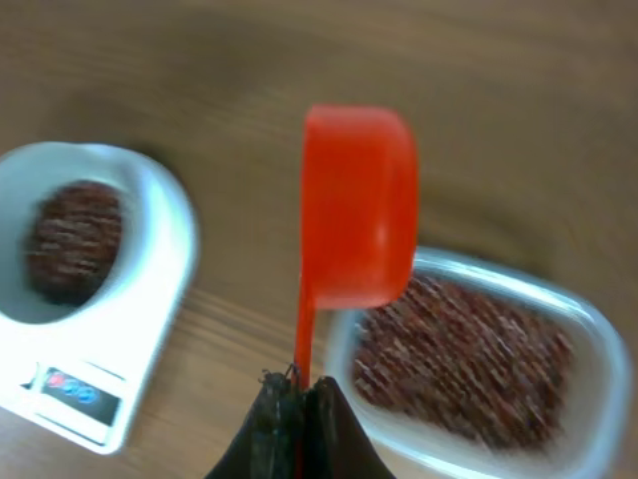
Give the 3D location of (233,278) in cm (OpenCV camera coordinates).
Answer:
(-6.9, 3.1, 34.5)

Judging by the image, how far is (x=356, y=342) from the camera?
0.276 m

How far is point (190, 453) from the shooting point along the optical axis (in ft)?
1.074

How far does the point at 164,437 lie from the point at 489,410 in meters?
0.240

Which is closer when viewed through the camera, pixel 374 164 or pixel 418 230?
pixel 374 164

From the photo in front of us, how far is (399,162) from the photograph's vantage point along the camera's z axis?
0.096 meters

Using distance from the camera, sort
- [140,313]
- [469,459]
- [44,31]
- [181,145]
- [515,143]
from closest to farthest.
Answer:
1. [469,459]
2. [140,313]
3. [515,143]
4. [181,145]
5. [44,31]

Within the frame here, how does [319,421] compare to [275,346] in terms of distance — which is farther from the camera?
[275,346]

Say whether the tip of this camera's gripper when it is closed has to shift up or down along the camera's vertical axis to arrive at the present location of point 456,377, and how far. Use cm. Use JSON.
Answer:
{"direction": "down", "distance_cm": 5.3}

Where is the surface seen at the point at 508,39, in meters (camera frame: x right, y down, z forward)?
(0.156, -0.165, 0.356)

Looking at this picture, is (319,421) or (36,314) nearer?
(319,421)

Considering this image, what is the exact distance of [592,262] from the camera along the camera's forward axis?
1.060 ft

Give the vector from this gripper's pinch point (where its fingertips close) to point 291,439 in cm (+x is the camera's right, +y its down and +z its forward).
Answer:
(-0.2, 0.0, -2.1)

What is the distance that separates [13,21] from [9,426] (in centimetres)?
36.8

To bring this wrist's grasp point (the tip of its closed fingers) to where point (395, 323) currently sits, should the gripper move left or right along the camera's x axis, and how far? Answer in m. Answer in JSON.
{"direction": "right", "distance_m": 0.051}

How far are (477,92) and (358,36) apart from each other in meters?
0.111

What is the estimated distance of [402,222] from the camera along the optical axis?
95mm

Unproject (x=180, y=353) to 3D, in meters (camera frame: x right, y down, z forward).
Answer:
(-0.110, 0.090, 0.339)

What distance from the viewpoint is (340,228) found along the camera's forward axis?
91 millimetres

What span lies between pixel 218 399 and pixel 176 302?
8.2 centimetres

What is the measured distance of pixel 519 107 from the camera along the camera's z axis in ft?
1.137

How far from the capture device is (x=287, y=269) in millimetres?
343

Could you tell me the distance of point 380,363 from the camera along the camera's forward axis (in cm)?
27.5

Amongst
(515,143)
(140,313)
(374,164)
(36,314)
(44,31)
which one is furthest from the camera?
(44,31)

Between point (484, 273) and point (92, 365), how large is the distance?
28.8 centimetres

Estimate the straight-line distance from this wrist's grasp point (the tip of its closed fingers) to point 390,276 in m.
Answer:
0.032
